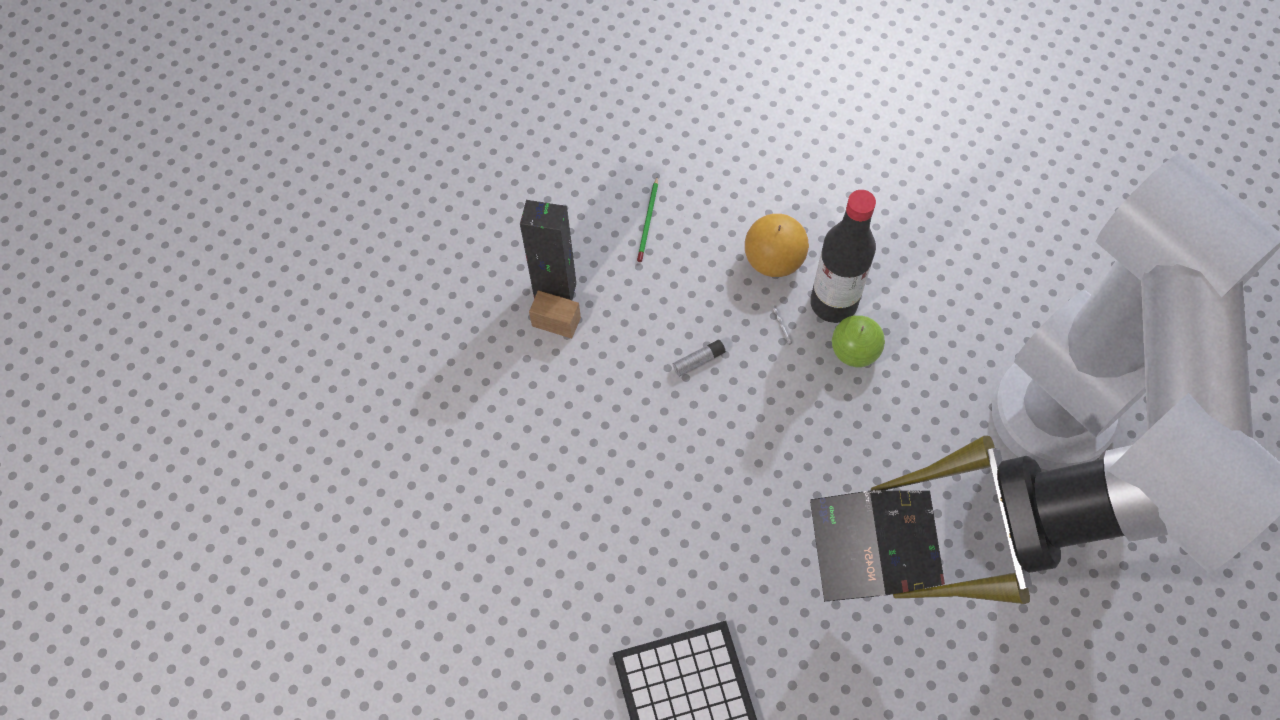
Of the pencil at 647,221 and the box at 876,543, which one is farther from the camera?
The pencil
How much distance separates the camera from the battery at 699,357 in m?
1.49 m
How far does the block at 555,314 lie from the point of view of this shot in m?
1.49 m
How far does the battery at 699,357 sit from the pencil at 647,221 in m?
0.21 m
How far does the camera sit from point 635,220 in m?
1.59 m
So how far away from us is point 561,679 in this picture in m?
1.34 m
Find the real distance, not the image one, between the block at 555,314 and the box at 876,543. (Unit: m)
0.53 m
